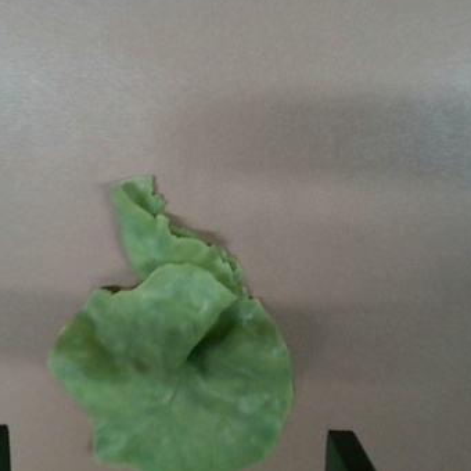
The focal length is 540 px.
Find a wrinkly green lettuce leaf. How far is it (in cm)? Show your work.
Pixel: (175, 363)
Endpoints: (86, 304), (289, 381)
Span in the image = √((289 - 86)² + (381 - 304)²) = 217 px
Real span ≈ 9.6 cm
Distance from the camera = focal length × real span / span in the image = 540 × 9.6 / 217 = 23.9 cm
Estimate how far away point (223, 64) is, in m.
0.213
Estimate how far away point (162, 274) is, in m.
0.218
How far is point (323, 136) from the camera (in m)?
0.219
